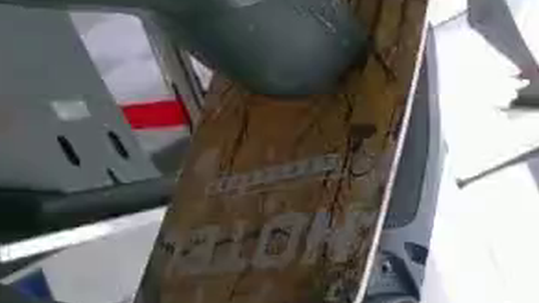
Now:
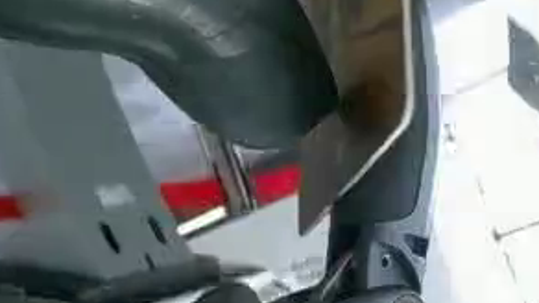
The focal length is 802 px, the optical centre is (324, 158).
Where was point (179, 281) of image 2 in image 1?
[145, 197]
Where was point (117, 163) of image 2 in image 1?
[70, 75]
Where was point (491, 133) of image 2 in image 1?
[450, 80]
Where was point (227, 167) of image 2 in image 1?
[188, 85]
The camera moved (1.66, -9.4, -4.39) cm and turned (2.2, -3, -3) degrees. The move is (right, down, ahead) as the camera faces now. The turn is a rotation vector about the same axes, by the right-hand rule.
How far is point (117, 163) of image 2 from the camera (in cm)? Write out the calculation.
Match in image 1: (70, 75)
Lens distortion: small
Without the rotation = (70, 75) rotated by (-2.2, 3, 3) degrees = (120, 95)
Shift in y = 95 - 163 = -68 px
Pixels from centre = 95 - 158 = -63 px
Depth = (focal length * move down - pixels from centre * move ahead) / shift = (802 * (-9.4) - (-63) * (-4.39)) / (-68) = (-7538.8 - 276.57) / (-68) = -7815.37 / (-68) = 114.9 cm
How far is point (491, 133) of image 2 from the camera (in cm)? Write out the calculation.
Match in image 1: (450, 80)
Lens distortion: small
Without the rotation = (450, 80) rotated by (-2.2, 3, 3) degrees = (496, 118)
Shift in y = 118 - 133 = -15 px
Pixels from centre = 118 - 158 = -40 px
Depth = (focal length * move down - pixels from centre * move ahead) / shift = (802 * (-9.4) - (-40) * (-4.39)) / (-15) = (-7538.8 - 175.6) / (-15) = -7714.4 / (-15) = 514.3 cm
